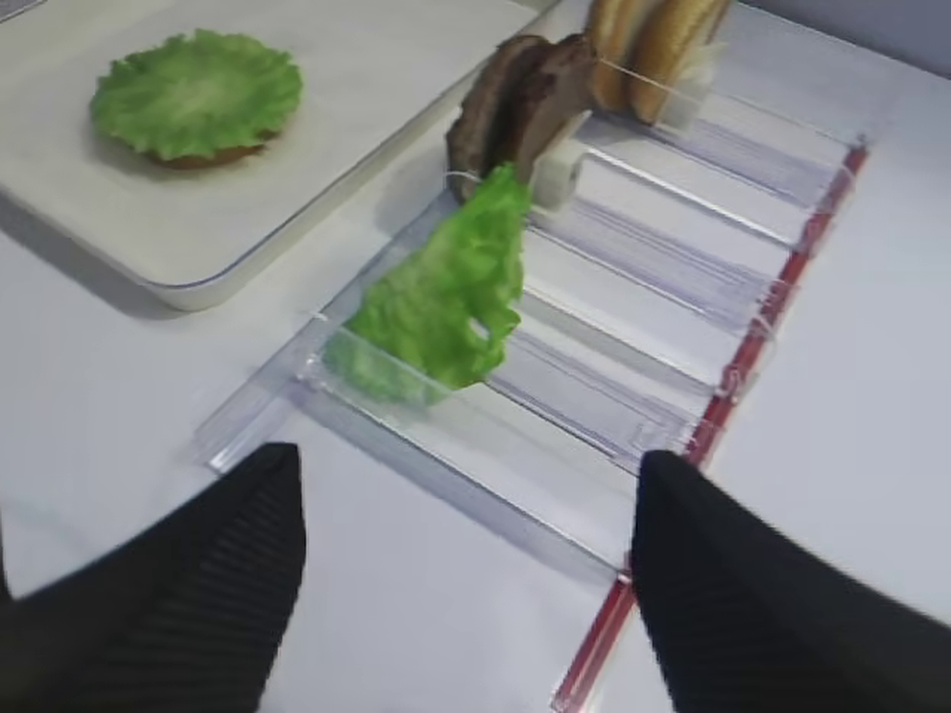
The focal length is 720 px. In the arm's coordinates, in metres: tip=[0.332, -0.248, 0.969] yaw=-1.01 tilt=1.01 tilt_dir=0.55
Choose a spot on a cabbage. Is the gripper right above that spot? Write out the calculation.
Cabbage: pixel (448, 290)
Spot straight below the gripper: (461, 686)
Offset right in the image ≈ -0.009 m
Offset up in the image ≈ 0.133 m
Image right, in the arm's axes = (cos(yaw), sin(yaw)) = (cos(-1.01), sin(-1.01)) = (0.532, -0.847)
Image up, in the arm's axes = (-sin(yaw), cos(yaw)) = (0.847, 0.532)
Move = offset right × image right + offset up × image up = -0.009 × (0.532, -0.847) + 0.133 × (0.847, 0.532) = (0.108, 0.078) m
Goal = tip + move = (0.332, -0.248) + (0.108, 0.078) = (0.440, -0.170) m
Length of the move = √(0.108² + 0.078²) = 0.133 m
Lined up (within 0.02 m)? 0.133 ≥ 0.02, so no
